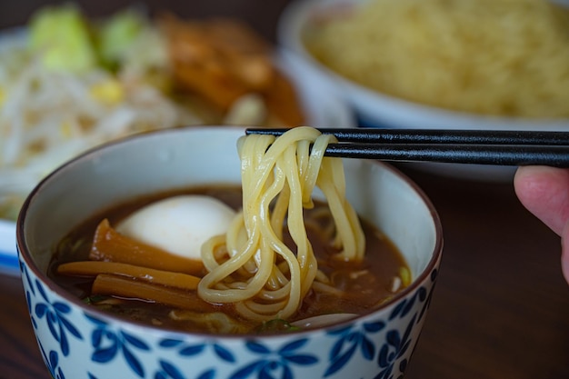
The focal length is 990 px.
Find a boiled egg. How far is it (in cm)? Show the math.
Location: (178, 224)
Edges: (117, 230), (234, 216)
Size in pixels = √((234 - 117)² + (230 - 216)²) = 118 px
Physical size ≈ 4.1 cm
Depth = focal length · physical size / size in pixels = 990 · 4.1 / 118 = 34.4 cm
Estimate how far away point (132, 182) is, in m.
0.35
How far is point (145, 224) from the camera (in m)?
0.34
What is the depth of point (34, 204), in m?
0.30
